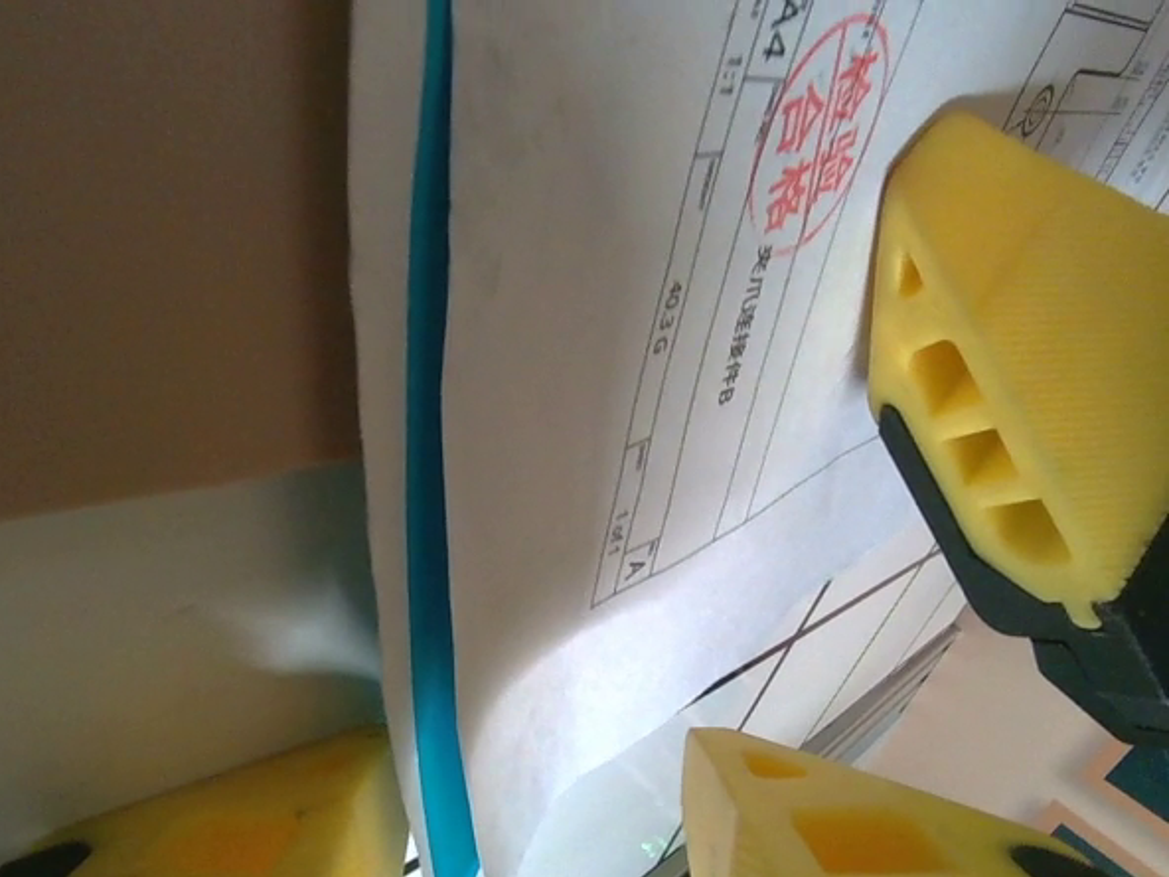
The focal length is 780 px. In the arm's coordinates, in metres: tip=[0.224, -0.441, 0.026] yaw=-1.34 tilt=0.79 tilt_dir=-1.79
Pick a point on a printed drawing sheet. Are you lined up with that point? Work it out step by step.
Printed drawing sheet: at (666, 463)
Where the gripper would land, going straight down: (476, 691)
Gap right in the picture ≈ 0.034 m
Gap up in the picture ≈ 0.019 m
Picture right, in the arm's axes = (cos(yaw), sin(yaw)) = (cos(-1.34), sin(-1.34)) = (0.229, -0.973)
Picture up, in the arm's axes = (-sin(yaw), cos(yaw)) = (0.973, 0.229)
Move = gap right × picture right + gap up × picture up = 0.034 × (0.229, -0.973) + 0.019 × (0.973, 0.229) = (0.026, -0.029) m
Target = tip + move = (0.224, -0.441) + (0.026, -0.029) = (0.250, -0.470) m
Distance to move = √(0.026² + (-0.029)²) = 0.039 m
Lined up (within 0.02 m)? 0.039 ≥ 0.02, so no
